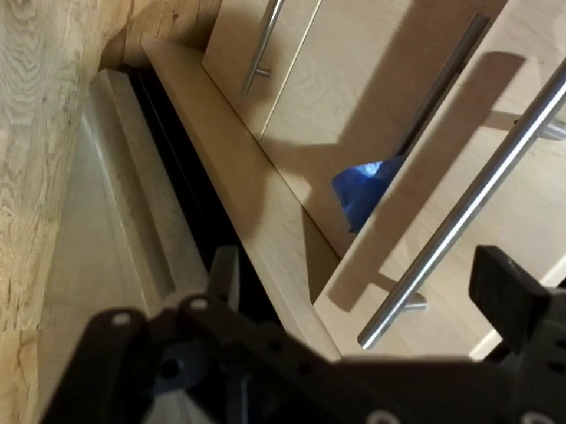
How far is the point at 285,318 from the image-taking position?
353 mm

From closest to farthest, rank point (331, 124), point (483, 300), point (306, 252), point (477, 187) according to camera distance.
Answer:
point (483, 300) < point (477, 187) < point (306, 252) < point (331, 124)

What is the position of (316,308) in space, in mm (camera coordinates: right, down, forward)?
(28, 81, 363)

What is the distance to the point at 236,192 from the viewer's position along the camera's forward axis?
1.538ft

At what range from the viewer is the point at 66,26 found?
75.2 centimetres

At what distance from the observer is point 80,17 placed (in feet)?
2.47

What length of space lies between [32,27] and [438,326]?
79.9cm

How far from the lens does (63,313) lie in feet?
2.92

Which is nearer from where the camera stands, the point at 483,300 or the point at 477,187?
the point at 483,300

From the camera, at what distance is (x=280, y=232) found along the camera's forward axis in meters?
0.44

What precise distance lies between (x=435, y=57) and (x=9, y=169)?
83.9 centimetres

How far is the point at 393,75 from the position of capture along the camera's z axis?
40.9cm

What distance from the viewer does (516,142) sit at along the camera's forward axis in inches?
8.28

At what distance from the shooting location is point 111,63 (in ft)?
2.69

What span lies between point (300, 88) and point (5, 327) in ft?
3.38

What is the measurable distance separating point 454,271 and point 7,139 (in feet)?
2.83

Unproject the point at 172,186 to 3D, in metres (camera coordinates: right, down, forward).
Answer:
(-0.138, -0.031, 0.536)

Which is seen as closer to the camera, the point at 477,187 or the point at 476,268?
the point at 476,268

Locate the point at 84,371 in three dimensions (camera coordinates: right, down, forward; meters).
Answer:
(-0.041, 0.033, 0.089)

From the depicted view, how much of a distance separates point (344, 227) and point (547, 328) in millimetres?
336

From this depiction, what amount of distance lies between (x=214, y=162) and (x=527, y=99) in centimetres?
34.4

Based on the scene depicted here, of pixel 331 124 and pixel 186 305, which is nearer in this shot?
pixel 186 305

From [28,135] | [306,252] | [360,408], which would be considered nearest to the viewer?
[360,408]
